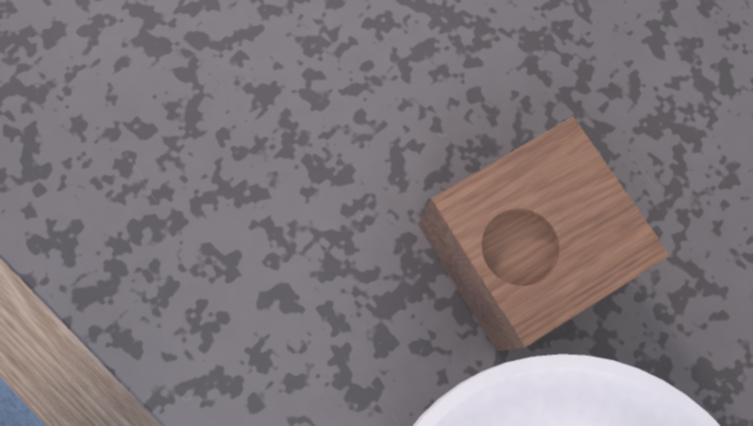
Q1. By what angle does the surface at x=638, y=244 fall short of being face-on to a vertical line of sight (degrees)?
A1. Approx. 0 deg

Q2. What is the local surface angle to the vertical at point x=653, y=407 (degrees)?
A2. Approx. 11 deg

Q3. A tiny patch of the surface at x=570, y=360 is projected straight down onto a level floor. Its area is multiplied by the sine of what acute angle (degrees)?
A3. Approx. 90 deg

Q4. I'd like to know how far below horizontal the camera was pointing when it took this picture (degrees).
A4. Approx. 77 deg

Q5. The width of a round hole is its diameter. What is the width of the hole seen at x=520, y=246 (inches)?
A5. Approx. 1.4 in

